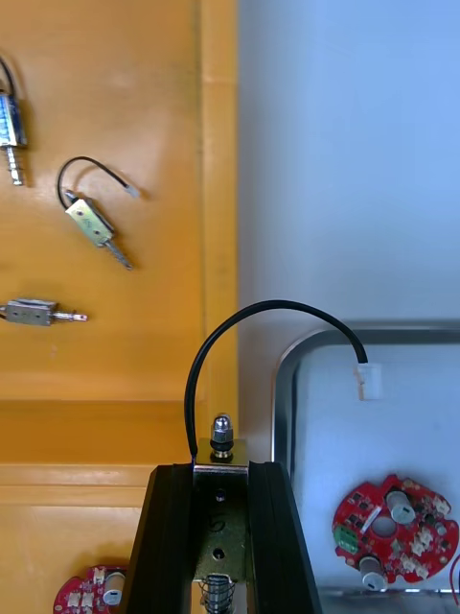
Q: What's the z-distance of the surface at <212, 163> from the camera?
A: about 17.8 centimetres
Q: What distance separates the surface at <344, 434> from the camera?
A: about 28.0 centimetres
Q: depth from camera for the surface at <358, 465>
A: about 28.6 centimetres
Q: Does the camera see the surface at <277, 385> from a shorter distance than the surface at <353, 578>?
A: yes
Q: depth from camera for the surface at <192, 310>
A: about 26.3 centimetres
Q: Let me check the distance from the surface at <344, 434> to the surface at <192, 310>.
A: about 14.7 centimetres
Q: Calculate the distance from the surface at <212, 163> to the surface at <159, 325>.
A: about 12.7 centimetres
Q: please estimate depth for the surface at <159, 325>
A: about 26.6 centimetres
